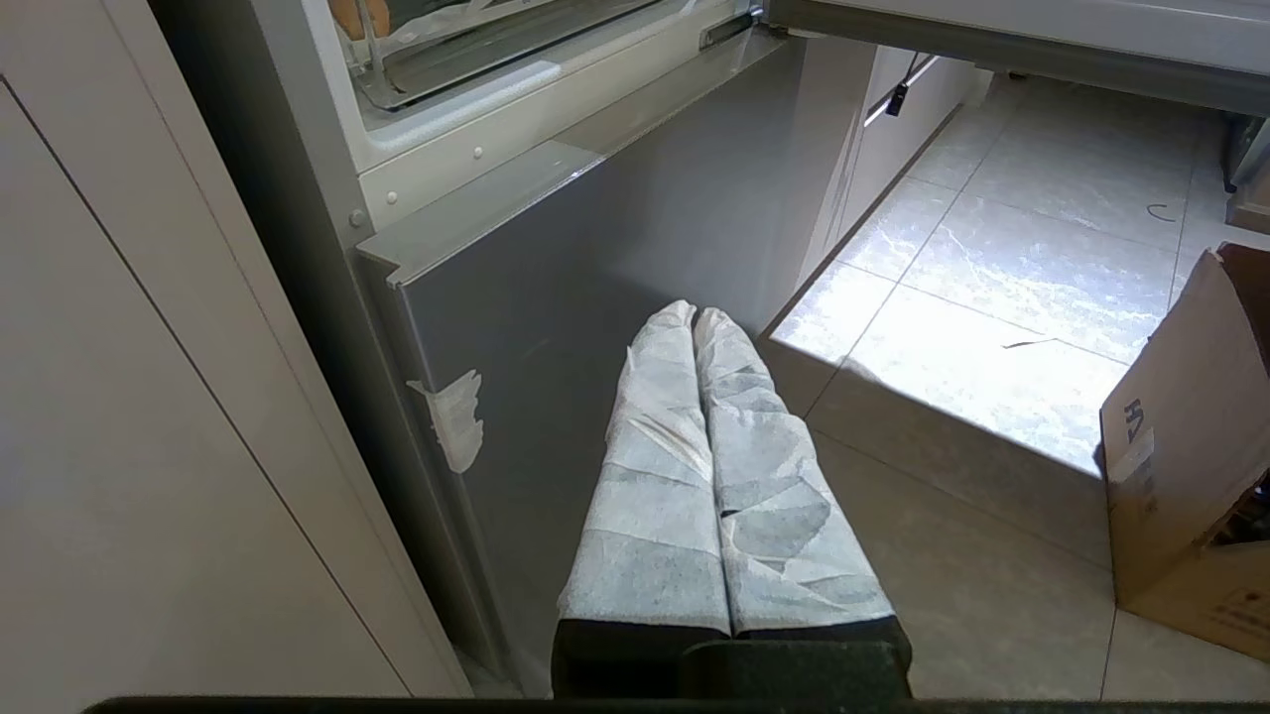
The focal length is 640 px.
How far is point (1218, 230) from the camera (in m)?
1.78
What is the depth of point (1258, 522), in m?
0.83
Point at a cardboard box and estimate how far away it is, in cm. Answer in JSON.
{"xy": [1188, 403], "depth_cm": 99.4}
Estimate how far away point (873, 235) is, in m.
1.89
